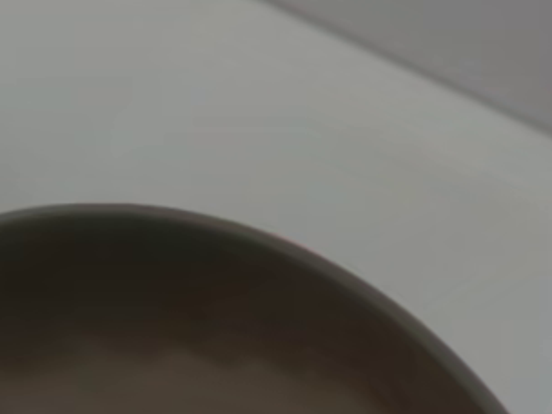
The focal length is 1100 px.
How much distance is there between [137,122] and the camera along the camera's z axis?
0.429m

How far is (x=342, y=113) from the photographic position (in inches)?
16.77

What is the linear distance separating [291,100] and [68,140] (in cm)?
8.7

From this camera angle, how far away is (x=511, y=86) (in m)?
0.410

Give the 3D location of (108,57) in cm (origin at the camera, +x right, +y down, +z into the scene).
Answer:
(-6.8, -6.1, 45.0)

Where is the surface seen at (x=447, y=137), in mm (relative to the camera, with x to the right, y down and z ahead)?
(66, -27, 417)

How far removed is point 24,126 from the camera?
0.431 m

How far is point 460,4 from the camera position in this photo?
397 mm

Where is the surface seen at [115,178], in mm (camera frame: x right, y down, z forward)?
(-60, -11, 412)

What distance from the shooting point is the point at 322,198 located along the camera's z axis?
0.399 metres

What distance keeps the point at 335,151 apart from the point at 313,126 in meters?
0.016

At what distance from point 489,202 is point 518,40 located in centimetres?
5.9

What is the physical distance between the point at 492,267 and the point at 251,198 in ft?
0.298

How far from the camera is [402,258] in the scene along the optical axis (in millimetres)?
381

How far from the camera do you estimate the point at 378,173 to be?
40.6 cm

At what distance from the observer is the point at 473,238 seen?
38.5 centimetres

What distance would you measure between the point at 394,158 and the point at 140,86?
4.22 inches
